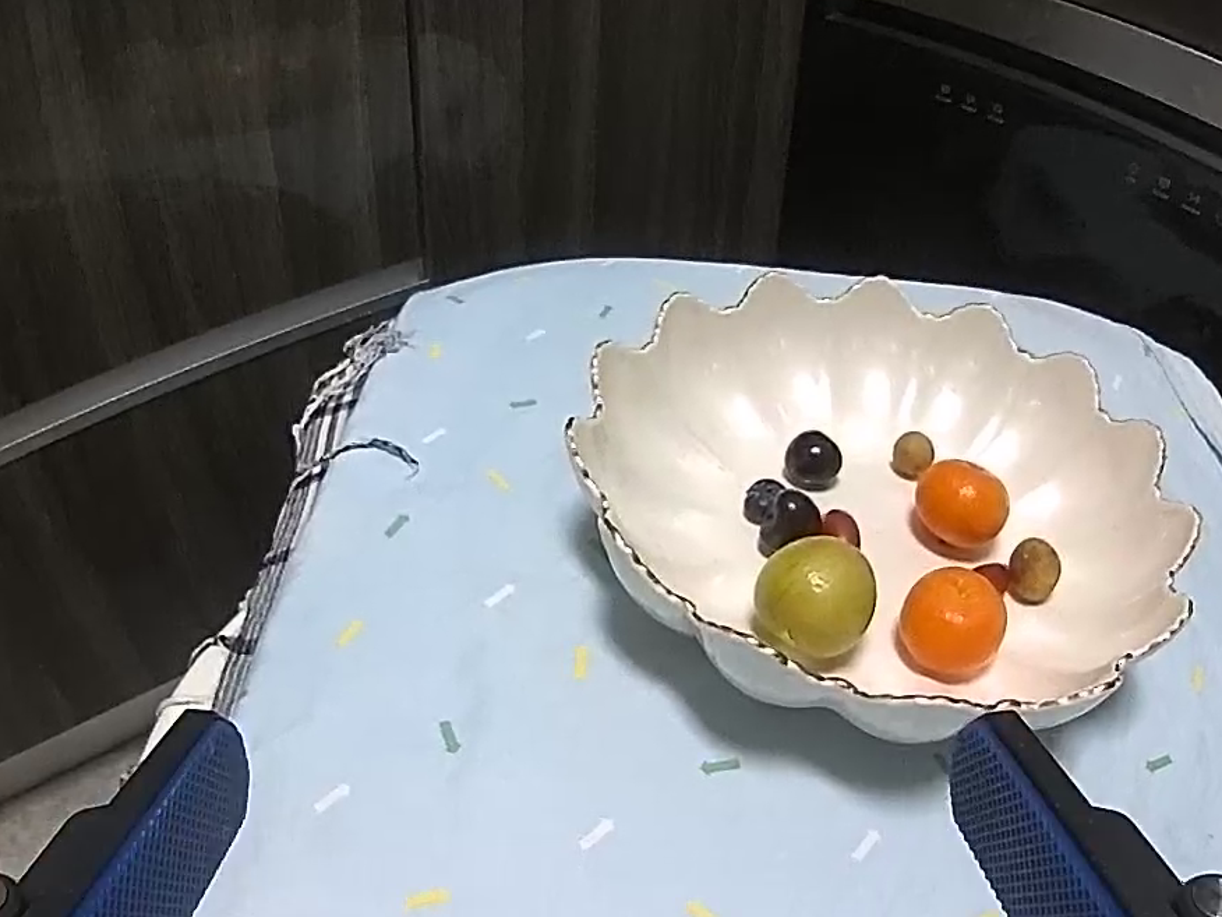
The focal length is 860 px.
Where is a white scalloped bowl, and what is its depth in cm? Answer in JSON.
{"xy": [696, 409], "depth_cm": 42.5}
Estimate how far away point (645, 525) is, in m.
0.369
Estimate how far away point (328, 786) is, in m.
0.289
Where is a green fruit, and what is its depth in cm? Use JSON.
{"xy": [813, 592], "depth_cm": 30.8}
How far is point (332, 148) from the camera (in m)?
0.588
